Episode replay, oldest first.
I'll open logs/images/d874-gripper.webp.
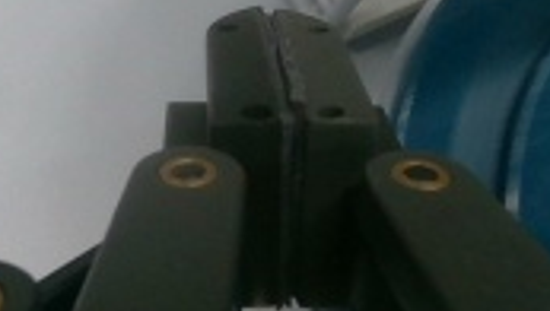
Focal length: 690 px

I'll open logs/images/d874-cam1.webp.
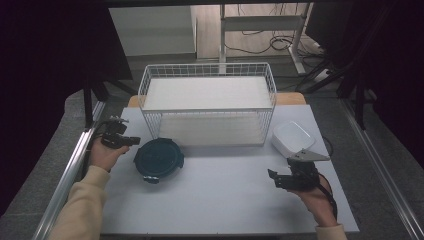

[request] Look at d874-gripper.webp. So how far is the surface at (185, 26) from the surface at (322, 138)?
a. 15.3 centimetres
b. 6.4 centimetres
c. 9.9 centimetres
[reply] c
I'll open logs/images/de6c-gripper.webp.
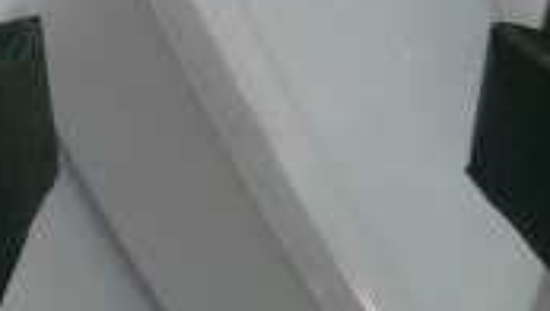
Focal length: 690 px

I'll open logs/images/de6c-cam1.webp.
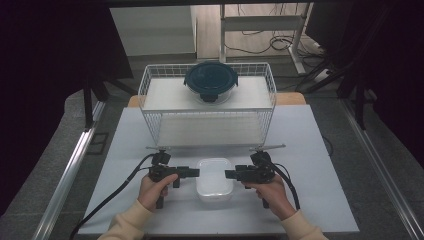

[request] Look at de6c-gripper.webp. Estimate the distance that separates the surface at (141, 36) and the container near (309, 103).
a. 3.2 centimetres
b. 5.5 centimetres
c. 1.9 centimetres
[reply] a
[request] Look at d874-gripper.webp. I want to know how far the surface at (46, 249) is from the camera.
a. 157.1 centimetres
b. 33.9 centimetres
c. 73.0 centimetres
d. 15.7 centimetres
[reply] d
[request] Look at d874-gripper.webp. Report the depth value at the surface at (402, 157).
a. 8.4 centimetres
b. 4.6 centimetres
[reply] a
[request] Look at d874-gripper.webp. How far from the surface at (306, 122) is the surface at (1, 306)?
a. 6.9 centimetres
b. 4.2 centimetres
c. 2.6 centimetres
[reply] b
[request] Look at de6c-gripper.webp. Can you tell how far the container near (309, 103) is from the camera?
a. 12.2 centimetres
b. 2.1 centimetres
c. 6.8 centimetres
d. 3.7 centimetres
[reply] a
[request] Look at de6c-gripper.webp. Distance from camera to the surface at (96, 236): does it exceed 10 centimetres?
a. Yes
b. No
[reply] a
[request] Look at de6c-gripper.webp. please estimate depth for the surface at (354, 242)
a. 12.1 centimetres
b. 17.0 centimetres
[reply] a
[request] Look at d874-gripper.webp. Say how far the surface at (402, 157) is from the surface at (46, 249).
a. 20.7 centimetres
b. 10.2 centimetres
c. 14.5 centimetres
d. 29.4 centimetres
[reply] b
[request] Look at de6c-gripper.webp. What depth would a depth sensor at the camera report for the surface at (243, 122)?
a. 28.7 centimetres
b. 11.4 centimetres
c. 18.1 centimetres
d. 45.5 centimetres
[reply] b
